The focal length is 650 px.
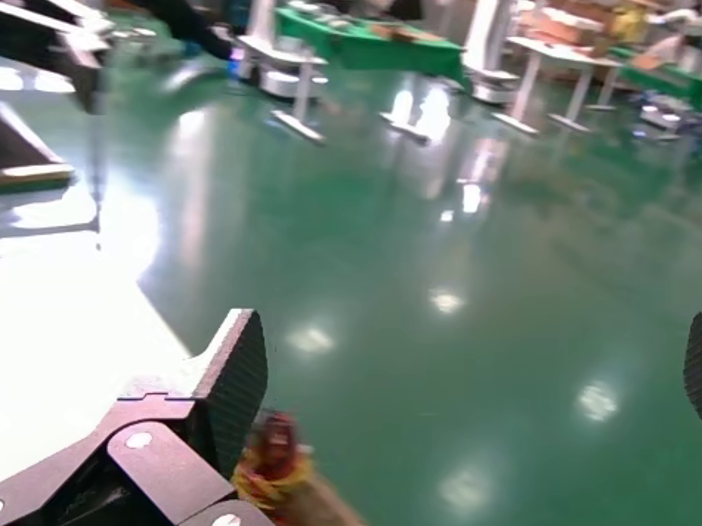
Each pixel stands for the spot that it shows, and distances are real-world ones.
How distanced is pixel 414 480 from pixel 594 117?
4.414m

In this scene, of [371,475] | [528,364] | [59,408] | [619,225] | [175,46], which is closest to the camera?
[59,408]

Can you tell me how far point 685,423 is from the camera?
75.15 inches

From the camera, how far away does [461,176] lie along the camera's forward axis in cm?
339.8

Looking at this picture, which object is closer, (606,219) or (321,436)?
(321,436)

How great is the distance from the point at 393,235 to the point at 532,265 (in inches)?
23.56

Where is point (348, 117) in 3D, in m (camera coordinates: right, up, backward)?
(-0.004, 0.872, -3.944)

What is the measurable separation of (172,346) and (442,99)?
4.078 meters

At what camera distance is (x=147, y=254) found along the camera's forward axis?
223.9 cm

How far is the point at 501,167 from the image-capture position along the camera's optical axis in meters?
3.640

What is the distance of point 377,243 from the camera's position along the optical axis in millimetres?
2594

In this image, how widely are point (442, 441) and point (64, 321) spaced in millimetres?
1066

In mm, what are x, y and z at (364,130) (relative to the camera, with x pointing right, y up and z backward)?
(90, 762, -3779)

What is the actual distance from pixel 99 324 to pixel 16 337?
9.6 cm

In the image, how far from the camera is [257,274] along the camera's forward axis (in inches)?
88.45

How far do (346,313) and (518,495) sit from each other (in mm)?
829

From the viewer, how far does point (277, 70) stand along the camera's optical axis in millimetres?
3795

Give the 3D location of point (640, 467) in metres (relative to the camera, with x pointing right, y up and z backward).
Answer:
(0.813, -0.576, -1.702)

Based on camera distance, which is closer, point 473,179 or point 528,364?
point 528,364

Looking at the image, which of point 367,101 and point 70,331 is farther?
point 367,101

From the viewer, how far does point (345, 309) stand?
7.066 ft

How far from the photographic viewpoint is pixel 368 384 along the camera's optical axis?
1840 mm

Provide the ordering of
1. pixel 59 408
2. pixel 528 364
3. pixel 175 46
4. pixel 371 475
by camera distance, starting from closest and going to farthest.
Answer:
pixel 59 408 < pixel 371 475 < pixel 528 364 < pixel 175 46
